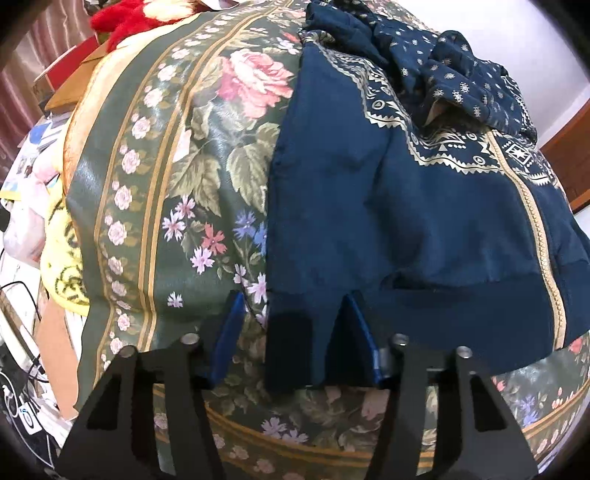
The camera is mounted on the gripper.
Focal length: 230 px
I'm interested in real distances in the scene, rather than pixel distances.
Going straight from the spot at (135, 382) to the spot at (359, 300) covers 91 mm.
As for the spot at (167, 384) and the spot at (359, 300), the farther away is the spot at (359, 300).
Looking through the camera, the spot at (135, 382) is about 45 mm away.
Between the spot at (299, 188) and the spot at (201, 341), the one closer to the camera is the spot at (201, 341).
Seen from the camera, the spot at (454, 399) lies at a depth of 44 mm.
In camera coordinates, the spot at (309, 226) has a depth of 102 mm.
